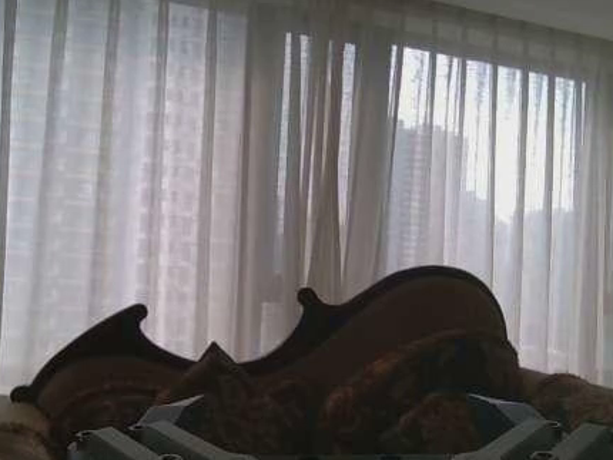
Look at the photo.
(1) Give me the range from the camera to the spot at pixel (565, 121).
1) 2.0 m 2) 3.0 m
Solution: 2)
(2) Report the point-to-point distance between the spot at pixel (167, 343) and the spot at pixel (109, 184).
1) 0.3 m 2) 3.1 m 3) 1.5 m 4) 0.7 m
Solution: 4)
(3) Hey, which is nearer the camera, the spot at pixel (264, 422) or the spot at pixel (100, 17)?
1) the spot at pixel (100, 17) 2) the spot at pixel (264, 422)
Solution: 2)
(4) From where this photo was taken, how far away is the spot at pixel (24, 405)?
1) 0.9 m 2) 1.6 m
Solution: 2)
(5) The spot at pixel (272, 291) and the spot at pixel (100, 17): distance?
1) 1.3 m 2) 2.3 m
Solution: 1)
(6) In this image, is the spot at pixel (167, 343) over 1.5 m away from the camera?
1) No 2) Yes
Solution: 2)
